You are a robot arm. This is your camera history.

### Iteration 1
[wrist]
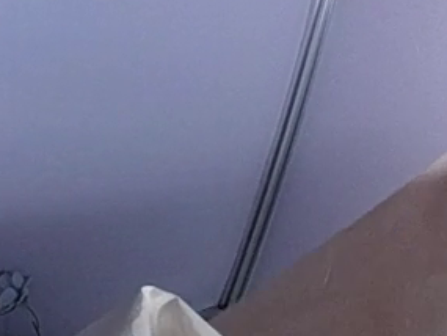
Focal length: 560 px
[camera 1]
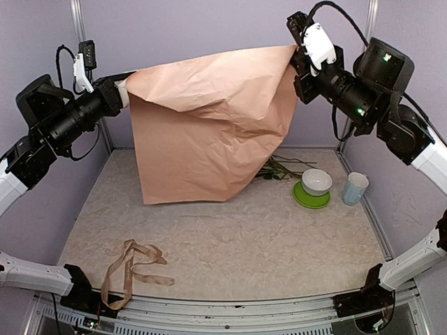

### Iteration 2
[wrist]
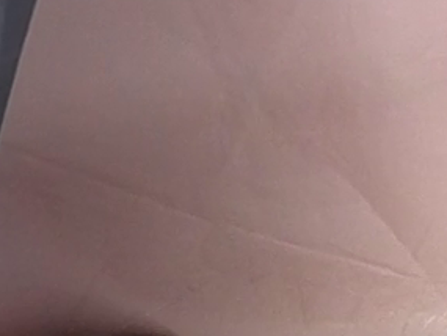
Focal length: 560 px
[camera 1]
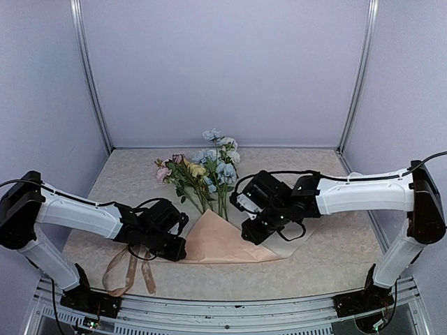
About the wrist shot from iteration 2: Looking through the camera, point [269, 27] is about 0.094 m away.
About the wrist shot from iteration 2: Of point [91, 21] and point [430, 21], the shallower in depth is point [91, 21].
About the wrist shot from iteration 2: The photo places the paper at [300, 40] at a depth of 0.097 m.
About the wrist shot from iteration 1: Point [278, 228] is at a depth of 1.061 m.
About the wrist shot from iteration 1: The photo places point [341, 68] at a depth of 0.947 m.
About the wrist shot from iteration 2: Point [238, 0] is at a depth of 0.090 m.
